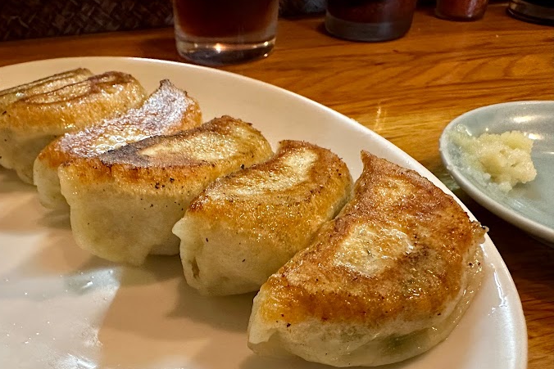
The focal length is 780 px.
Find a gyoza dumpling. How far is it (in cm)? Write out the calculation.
Location: (374, 276)
Endpoints: (261, 353), (463, 211)
Size in the image = sqrt((463 - 261)^2 + (353 - 211)^2) = 247 px
Actual size ≈ 8.0 cm
Distance = focal length * actual size / size in the image = 780 * 8.0 / 247 = 25.3 cm
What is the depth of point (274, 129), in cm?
37.0
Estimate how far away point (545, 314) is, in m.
0.28
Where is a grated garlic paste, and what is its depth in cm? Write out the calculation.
Location: (497, 156)
Endpoints: (450, 136), (535, 173)
Size in the image = sqrt((535 - 450)^2 + (173 - 136)^2) = 93 px
Actual size ≈ 4.0 cm
Distance = focal length * actual size / size in the image = 780 * 4.0 / 93 = 33.5 cm
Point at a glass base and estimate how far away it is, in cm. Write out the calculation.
Location: (222, 51)
Endpoints: (179, 51), (271, 50)
Size in the image = sqrt((271 - 179)^2 + (51 - 50)^2) = 92 px
Actual size ≈ 5.5 cm
Distance = focal length * actual size / size in the image = 780 * 5.5 / 92 = 46.6 cm
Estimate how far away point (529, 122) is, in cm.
37.9
